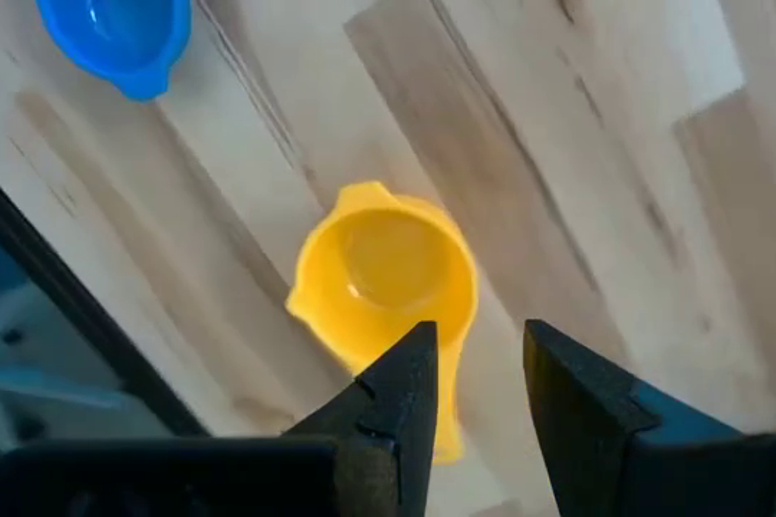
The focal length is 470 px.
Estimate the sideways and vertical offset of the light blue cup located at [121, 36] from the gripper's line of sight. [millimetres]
134 mm to the left / 74 mm up
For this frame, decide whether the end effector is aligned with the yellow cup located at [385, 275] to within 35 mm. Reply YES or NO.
NO
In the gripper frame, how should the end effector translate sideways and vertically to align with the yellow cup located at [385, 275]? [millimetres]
38 mm to the left / 29 mm down
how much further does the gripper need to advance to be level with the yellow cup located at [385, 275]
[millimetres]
around 111 mm
